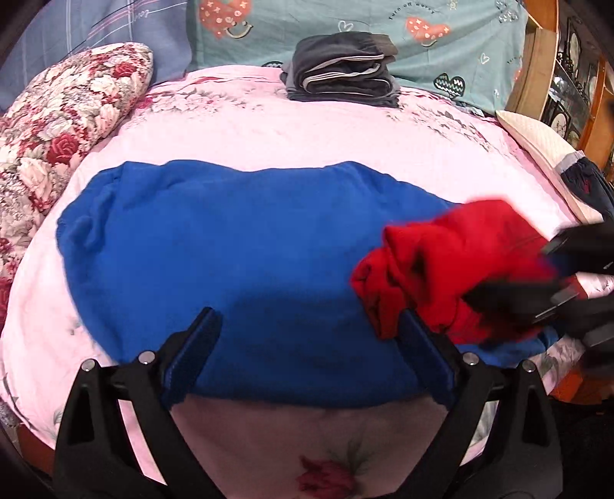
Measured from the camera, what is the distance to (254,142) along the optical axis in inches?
11.19

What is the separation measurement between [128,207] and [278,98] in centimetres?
38.5

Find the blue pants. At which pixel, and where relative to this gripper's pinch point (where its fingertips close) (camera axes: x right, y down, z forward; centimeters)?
(230, 250), offset (-4.9, -3.1, 1.6)

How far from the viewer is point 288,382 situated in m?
0.097

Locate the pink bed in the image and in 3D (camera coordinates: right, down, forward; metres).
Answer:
(288, 130), at (-0.026, -0.163, 0.312)

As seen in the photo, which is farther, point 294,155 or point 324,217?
point 294,155

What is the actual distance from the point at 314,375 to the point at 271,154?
24.1 centimetres

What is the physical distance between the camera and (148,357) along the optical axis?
6.3cm

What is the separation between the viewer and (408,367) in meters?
0.105

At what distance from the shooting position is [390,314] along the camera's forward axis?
4.43 inches

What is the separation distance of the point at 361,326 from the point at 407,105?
1.866ft

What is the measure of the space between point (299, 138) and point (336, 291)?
23.7 cm

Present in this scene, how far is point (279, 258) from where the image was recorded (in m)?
0.148

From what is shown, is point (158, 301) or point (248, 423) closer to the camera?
point (248, 423)

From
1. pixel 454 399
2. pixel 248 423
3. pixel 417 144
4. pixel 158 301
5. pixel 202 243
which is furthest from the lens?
pixel 417 144

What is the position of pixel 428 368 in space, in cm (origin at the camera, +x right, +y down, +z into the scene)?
(4.6, 4.7, 7.1)

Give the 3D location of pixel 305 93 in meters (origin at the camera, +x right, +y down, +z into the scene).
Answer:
(-0.002, -0.292, 0.394)

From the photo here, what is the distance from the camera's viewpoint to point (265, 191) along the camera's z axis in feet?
0.591

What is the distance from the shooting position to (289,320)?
0.399 feet
